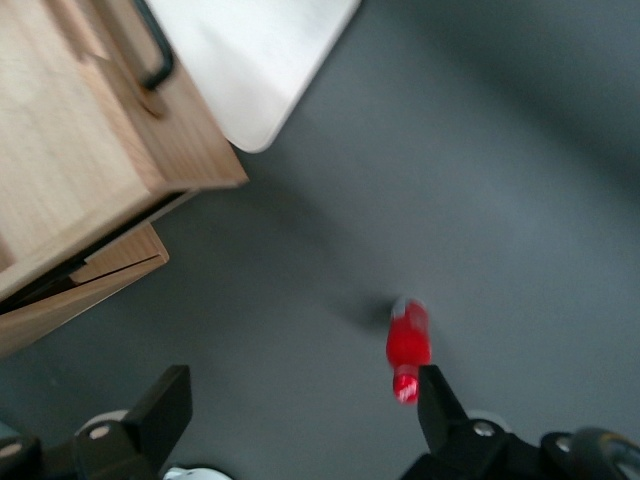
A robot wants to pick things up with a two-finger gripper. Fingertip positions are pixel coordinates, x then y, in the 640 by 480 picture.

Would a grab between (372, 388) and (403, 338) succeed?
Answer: No

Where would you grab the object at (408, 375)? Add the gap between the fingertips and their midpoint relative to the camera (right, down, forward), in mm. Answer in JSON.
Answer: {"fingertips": [[373, 360], [434, 378]], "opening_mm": 64, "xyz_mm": [83, 135, 401]}

